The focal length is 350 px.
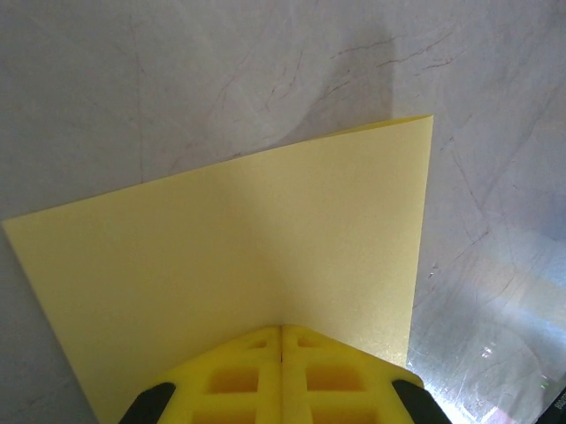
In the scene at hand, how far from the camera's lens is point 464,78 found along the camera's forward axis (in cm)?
10.2

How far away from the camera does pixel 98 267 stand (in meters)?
0.062

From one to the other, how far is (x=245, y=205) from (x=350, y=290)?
0.152ft

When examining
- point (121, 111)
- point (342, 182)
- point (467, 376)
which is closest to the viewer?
point (121, 111)

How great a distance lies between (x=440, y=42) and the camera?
0.092 metres

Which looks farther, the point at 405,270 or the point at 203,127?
the point at 405,270

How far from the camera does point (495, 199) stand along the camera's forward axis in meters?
0.139

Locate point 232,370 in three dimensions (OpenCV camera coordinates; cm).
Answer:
(-0.9, 3.3, 7.1)

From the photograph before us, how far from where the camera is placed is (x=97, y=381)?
6.8 cm

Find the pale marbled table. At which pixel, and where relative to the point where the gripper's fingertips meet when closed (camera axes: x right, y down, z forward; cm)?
[133,79], offset (-2.4, -5.6, -3.8)

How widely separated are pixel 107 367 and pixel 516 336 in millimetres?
239

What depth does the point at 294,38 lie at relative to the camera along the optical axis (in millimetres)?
68

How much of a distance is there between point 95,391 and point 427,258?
108 millimetres

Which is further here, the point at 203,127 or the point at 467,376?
the point at 467,376

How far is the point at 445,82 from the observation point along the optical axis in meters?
0.098

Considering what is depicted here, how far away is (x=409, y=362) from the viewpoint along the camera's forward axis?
0.471 feet

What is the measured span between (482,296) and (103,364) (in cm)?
16.4

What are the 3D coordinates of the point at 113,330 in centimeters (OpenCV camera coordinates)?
(-3.2, 2.3, 6.7)
